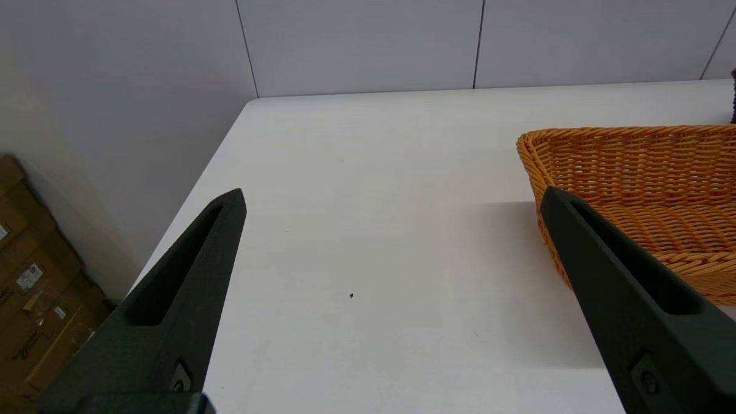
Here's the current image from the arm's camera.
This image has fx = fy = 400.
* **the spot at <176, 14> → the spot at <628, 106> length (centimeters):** 77.7
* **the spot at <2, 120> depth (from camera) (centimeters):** 79.6
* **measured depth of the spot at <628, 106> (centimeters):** 66.2
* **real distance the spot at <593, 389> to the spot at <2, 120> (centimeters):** 108.4
